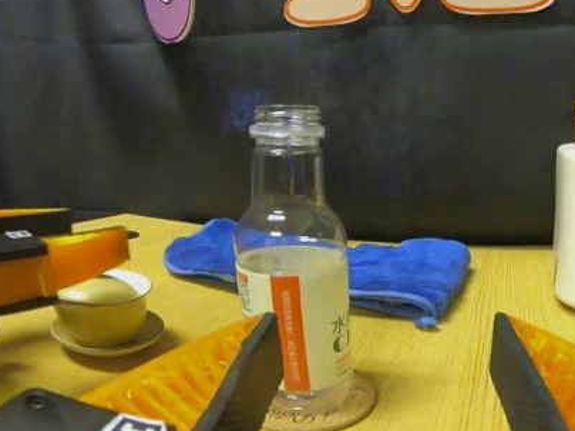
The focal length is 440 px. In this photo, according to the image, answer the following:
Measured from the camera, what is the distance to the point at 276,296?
22.2cm

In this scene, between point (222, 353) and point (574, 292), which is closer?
point (222, 353)

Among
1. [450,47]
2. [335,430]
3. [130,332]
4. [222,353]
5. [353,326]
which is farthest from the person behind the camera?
[450,47]

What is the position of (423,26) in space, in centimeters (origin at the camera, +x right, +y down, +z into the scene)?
(16.2, -26.7, 47.2)

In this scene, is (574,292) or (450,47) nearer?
(574,292)

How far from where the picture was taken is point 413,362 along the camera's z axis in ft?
1.01

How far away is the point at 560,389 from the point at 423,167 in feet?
1.60

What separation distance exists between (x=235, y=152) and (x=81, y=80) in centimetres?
33.8

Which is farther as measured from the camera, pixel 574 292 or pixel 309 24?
pixel 309 24

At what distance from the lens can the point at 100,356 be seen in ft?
1.01

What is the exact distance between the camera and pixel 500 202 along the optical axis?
518mm

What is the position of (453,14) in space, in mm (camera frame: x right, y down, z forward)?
(195, -279, 448)

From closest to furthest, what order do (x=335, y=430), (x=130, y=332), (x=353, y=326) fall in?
(x=335, y=430), (x=130, y=332), (x=353, y=326)

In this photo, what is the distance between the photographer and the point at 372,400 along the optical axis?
0.26 metres

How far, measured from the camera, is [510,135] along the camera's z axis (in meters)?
0.48

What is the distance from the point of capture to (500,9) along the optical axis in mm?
419

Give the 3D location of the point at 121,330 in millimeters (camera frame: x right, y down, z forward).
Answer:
(-137, 106, 305)

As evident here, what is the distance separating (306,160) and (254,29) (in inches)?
17.20

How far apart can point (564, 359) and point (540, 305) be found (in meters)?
0.31

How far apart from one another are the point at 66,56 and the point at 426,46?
24.19 inches

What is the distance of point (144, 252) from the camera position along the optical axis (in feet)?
2.01

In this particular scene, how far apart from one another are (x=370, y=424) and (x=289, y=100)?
488 millimetres

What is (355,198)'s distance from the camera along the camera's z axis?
23.80 inches
